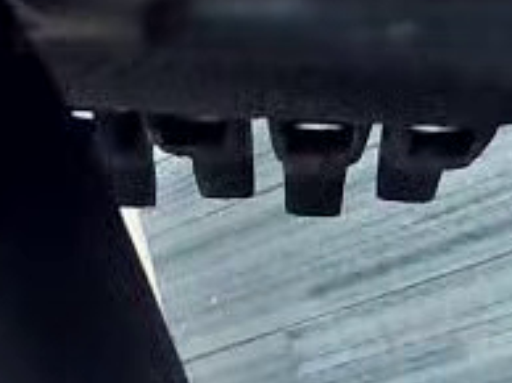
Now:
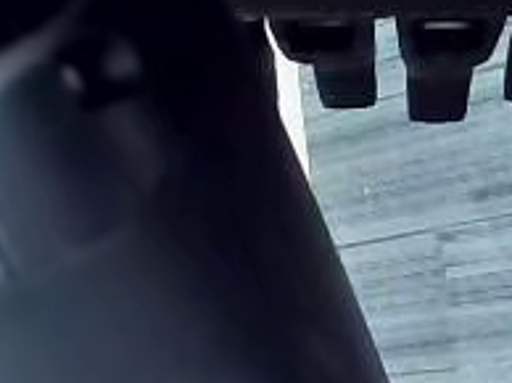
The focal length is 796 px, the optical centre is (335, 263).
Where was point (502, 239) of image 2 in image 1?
[344, 330]
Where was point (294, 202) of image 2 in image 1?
on the gripper
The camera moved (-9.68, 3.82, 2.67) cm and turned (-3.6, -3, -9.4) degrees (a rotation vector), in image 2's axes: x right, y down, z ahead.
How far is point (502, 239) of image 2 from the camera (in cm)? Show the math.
Match in image 1: (344, 330)
Lens distortion: small
Without the rotation = (344, 330) rotated by (3.6, 3, 9.4) degrees = (379, 284)
Disparity in x = 379 − 502 = -123 px
Pixels from centre = 379 − 335 = 44 px
Depth = (focal length × move right − pixels from centre × move ahead) / disparity = (796 × (-9.68) − 44 × 2.67) / (-123) = (-7705.28 − 117.48) / (-123) = -7822.76 / (-123) = 63.6 cm
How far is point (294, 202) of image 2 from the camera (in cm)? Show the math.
Match in image 1: it moves with the camera, so can't triangulate
Estimated depth ≈ 6.0 cm
